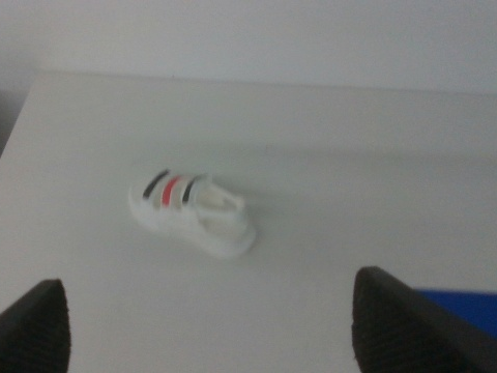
<question>How far does the hand need to go straight ahead to be even with the shoe at column 192, row 211 in inches? A rough figure will do. Digits only.</question>
<answer>11</answer>
